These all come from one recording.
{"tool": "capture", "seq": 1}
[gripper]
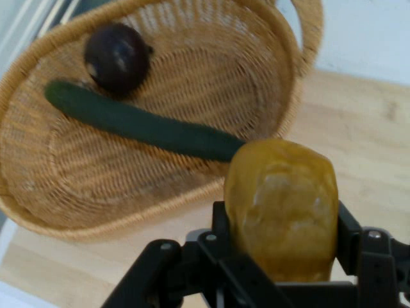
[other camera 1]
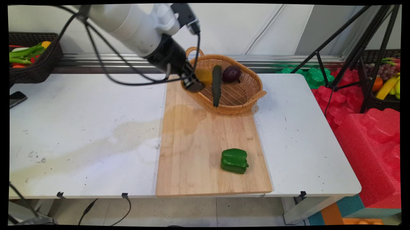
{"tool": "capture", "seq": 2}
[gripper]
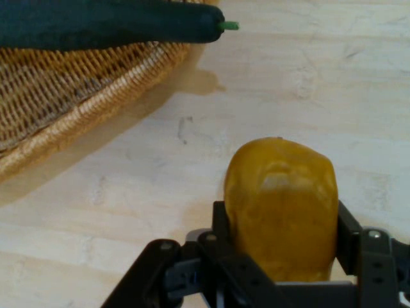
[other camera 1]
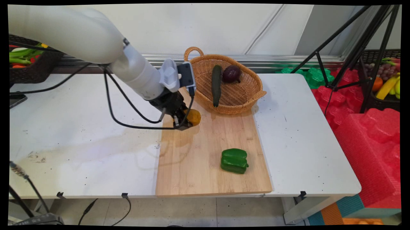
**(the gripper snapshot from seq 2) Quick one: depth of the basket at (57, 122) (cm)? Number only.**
23.7

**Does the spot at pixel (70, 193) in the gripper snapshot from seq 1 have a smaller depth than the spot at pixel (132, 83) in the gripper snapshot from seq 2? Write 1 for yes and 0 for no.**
0

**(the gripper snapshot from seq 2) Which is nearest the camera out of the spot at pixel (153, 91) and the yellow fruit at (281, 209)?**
yellow fruit at (281, 209)

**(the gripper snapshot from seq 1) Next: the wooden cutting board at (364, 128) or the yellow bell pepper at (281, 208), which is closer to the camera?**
yellow bell pepper

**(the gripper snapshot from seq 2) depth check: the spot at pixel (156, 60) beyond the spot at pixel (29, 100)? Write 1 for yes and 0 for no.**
0

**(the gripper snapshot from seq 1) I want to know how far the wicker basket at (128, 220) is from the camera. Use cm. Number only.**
37.0

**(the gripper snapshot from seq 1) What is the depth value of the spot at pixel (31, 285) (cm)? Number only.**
44.4

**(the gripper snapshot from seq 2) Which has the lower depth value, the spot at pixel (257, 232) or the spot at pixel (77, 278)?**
spot at pixel (257, 232)

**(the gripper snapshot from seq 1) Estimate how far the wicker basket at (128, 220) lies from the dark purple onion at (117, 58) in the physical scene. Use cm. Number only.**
17.9

